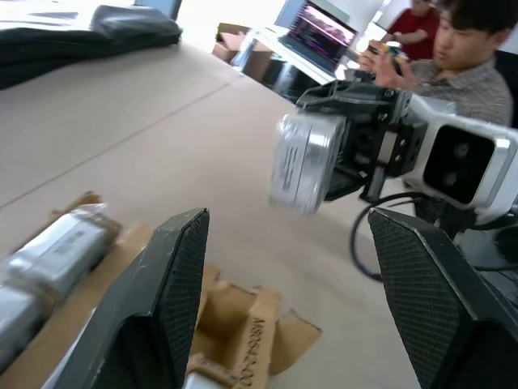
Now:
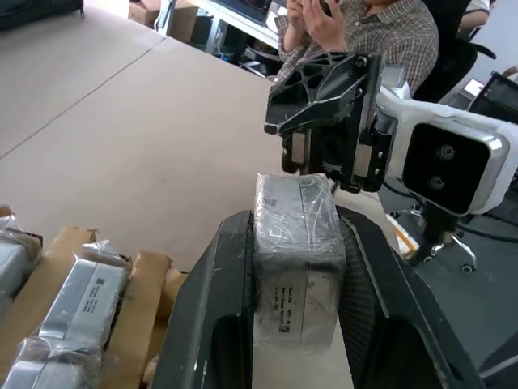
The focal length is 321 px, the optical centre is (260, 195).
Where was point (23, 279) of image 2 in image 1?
[99, 258]
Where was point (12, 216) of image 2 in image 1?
[103, 204]
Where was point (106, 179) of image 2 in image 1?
[172, 190]
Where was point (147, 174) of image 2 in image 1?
[208, 192]
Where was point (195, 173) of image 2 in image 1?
[250, 199]
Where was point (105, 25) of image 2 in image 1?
[193, 59]
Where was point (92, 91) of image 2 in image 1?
[173, 113]
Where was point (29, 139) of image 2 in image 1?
[117, 145]
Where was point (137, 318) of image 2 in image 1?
hidden
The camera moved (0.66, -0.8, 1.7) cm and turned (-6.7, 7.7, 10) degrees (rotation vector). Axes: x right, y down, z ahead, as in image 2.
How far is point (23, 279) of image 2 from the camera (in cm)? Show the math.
Match in image 1: (99, 258)
Lens distortion: small
Corrected for the turn = (99, 258) rotated by (6.7, -7.7, -10) degrees = (57, 255)
Parallax in x = 57 - 23 = 34 px
Pixels from centre = 57 - 260 = -203 px
Depth = (focal length × move right - pixels from centre × move ahead) / parallax = (321 × 0.66 - (-203) × 1.7) / 34 = (211.86 - (-345.1)) / 34 = 556.96 / 34 = 16.4 cm
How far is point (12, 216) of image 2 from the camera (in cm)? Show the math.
Match in image 1: (103, 204)
Lens distortion: small
Corrected for the turn = (103, 204) rotated by (6.7, -7.7, -10) degrees = (47, 199)
Parallax in x = 47 - 12 = 35 px
Pixels from centre = 47 - 260 = -213 px
Depth = (focal length × move right - pixels from centre × move ahead) / parallax = (321 × 0.66 - (-213) × 1.7) / 35 = (211.86 - (-362.1)) / 35 = 573.96 / 35 = 16.4 cm
